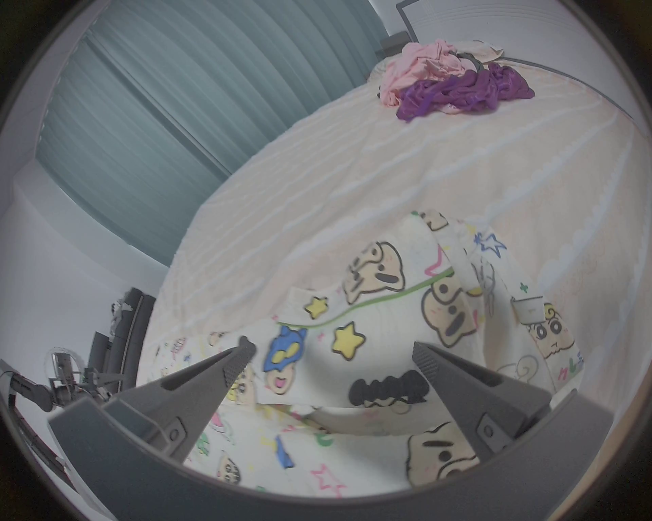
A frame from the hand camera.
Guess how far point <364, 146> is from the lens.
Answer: 288 mm
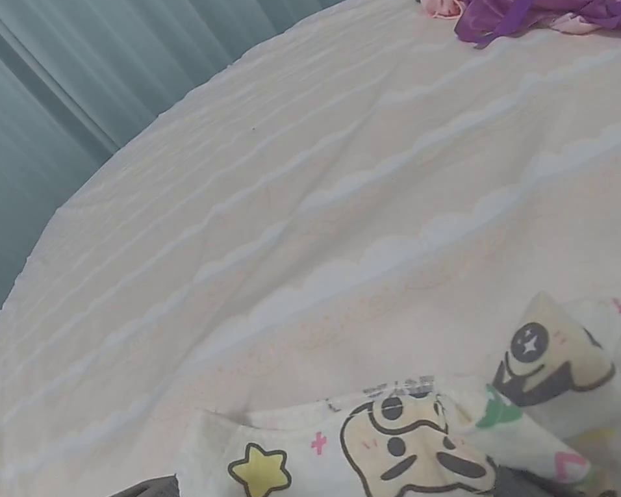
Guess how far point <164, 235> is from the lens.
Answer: 320 mm
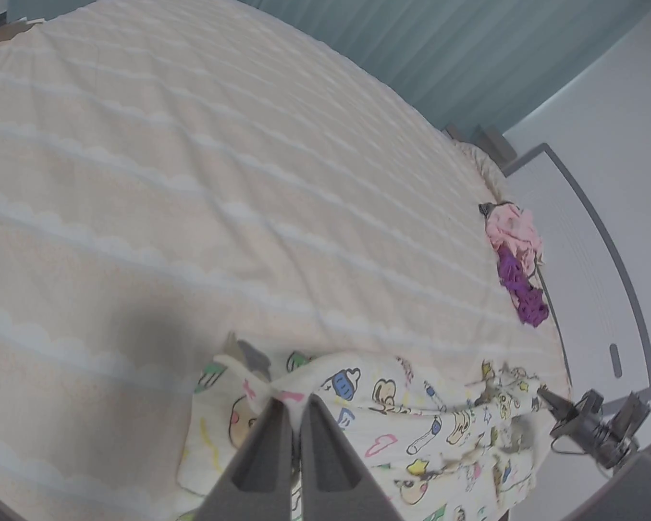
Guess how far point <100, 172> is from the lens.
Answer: 150 mm
